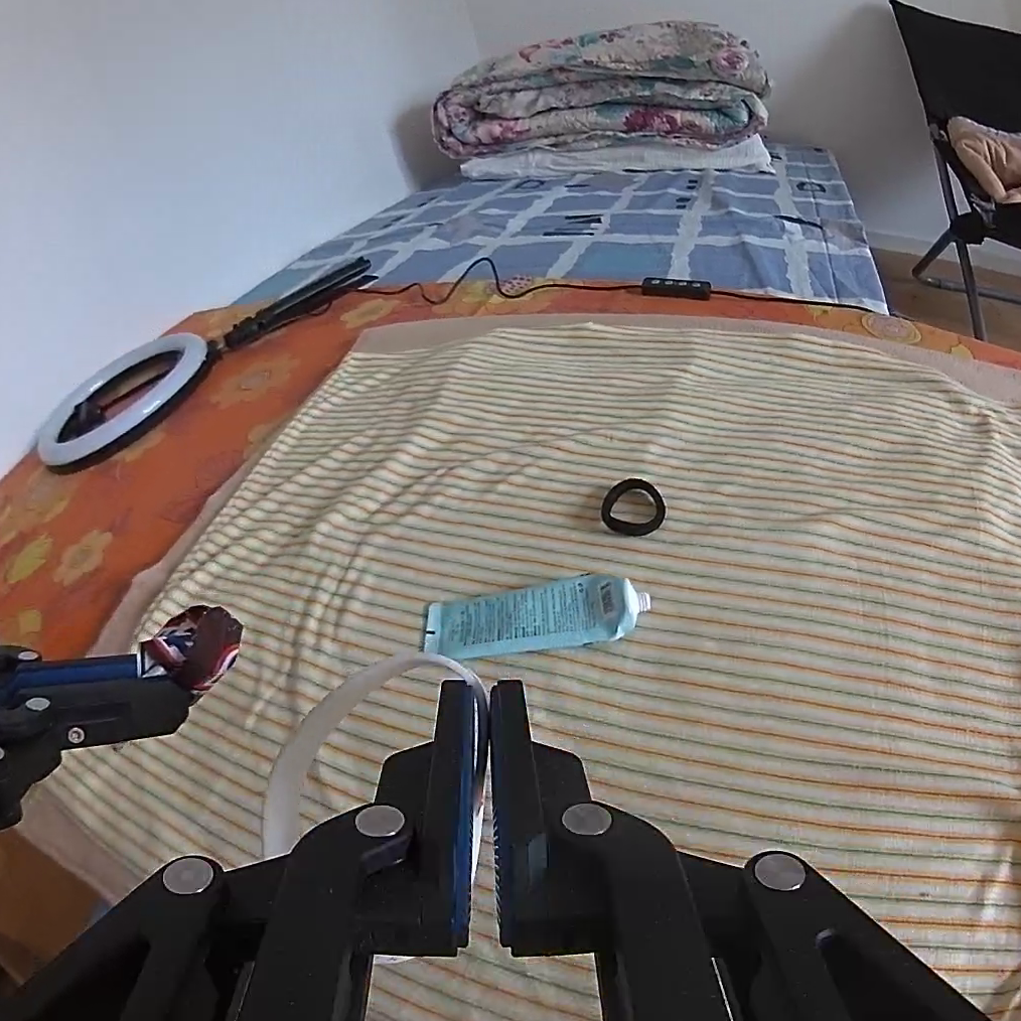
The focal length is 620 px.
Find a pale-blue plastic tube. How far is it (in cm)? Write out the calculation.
Location: (591, 607)
Opposite edges: (423, 638), (648, 598)
Size in pixels = sqrt((648 - 423)**2 + (638 - 598)**2) = 229 px
Physical size ~ 11.0 cm
Depth = focal length * physical size / size in pixels = 620 * 11.0 / 229 = 29.8 cm
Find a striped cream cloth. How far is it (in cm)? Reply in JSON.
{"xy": [865, 676], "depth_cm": 23.2}
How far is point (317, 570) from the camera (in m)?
0.348
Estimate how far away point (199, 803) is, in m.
0.256
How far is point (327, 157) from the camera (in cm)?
107.6
